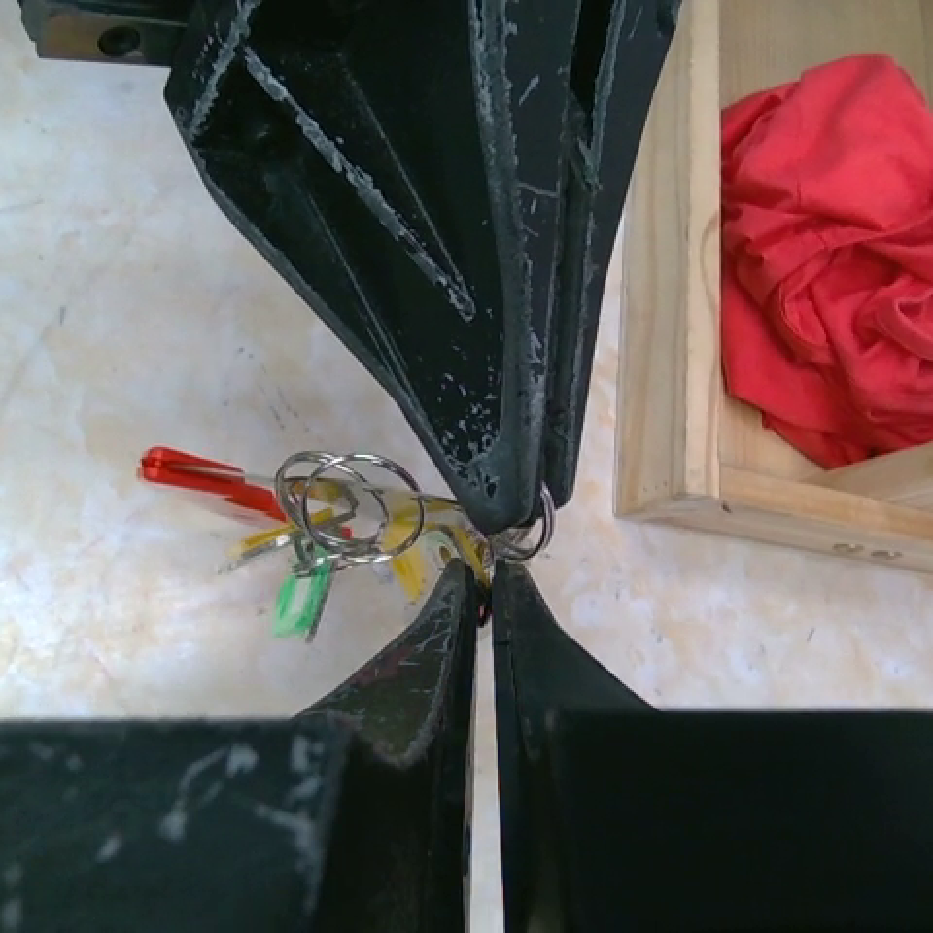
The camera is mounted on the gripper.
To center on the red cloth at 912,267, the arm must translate right.
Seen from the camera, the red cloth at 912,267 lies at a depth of 326 millimetres.
